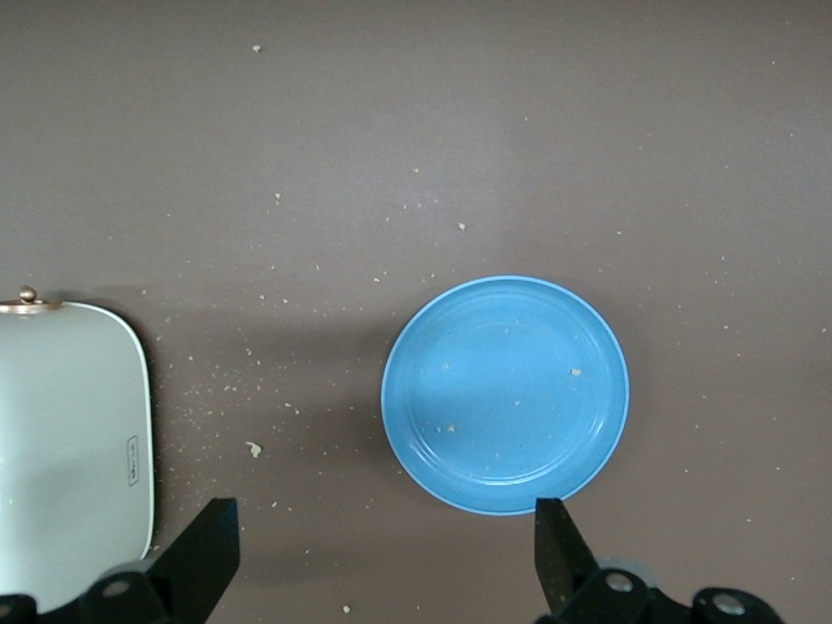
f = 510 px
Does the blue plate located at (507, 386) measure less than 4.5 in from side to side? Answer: Nope
